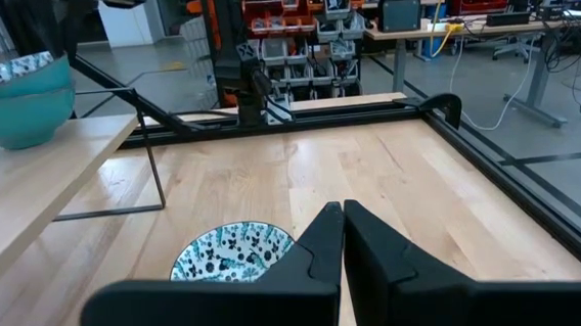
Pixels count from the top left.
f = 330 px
Input: Check the photo: how much farther is pixel (x=359, y=114) than pixel (x=367, y=300)? [centimeters] Tell me briefly.
Output: Pixel (x=359, y=114) is farther by 63.1cm.
Input: Find the distance between pixel (x=64, y=189) and the camera. [centimeters] Tell me briefly.
Output: Somewhere near 28.0cm.
Input: Give an estimate of the distance between pixel (x=191, y=166) and pixel (x=367, y=300). [centimeters] Tell me briefly.
Output: 57.0cm or so.
Input: which is nearer, pixel (x=532, y=9) or pixel (x=191, y=166)
Tell me briefly.
Output: Pixel (x=191, y=166) is nearer.
Input: Is pixel (x=115, y=40) in excess of 400cm from the lens?
Output: Yes.
